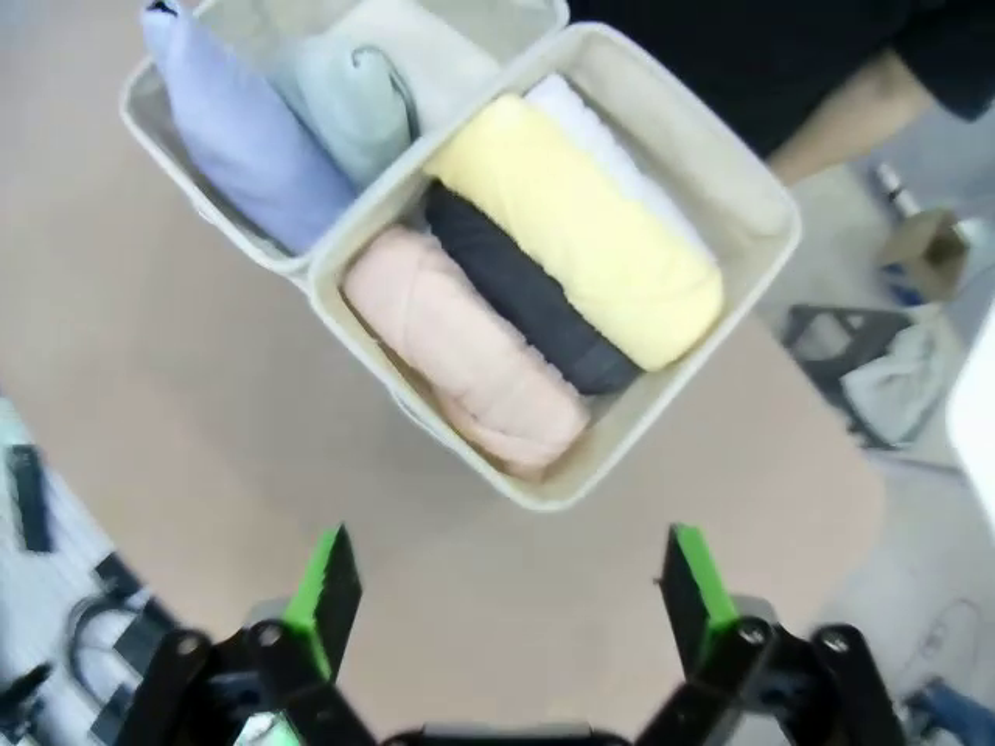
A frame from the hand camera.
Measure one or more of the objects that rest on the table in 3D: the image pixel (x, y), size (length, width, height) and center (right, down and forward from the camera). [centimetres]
- white storage box: [751, 224]; [29.0, 22.3, 14.3]; [4.3, -8.1, 40.6] cm

